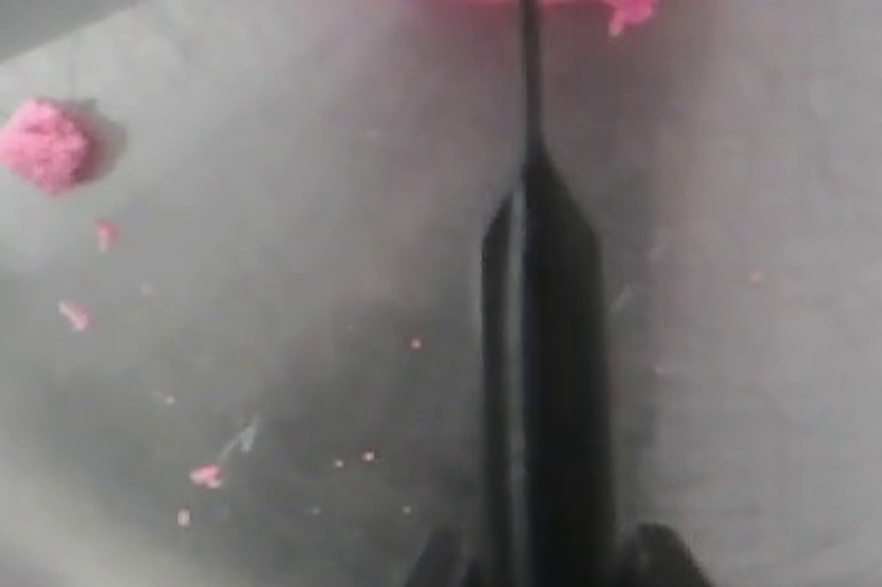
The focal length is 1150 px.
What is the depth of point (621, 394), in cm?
13.3
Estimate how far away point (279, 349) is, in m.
0.132
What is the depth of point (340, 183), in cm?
13.0
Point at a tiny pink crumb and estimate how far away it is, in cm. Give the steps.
Location: (43, 143)
Edge pixels: (8, 122), (91, 171)
Size in the image = √((91 − 8)² + (171 − 122)²) = 96 px
True size ≈ 1.0 cm
Depth = focal length × true size / size in the image = 1150 × 1.0 / 96 = 12.0 cm
